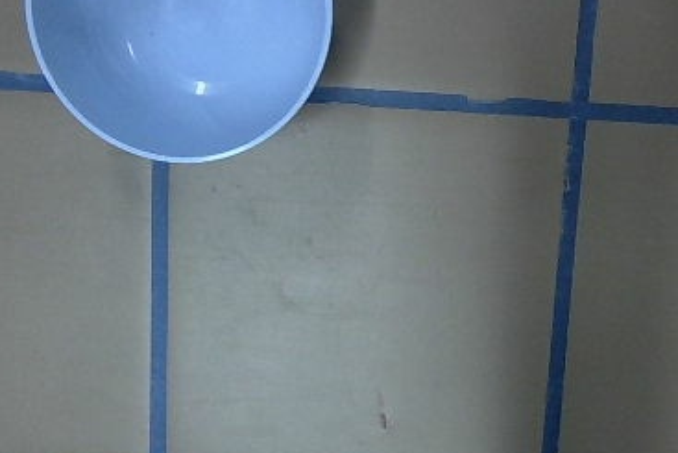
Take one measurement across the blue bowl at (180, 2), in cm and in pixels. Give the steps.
Real size ≈ 14.8 cm
Edge pixels: (26, 4), (331, 4)
Size in the image = 331 − 26 = 305 px
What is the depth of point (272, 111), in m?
0.439
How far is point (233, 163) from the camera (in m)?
0.499
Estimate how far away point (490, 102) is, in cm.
49.1
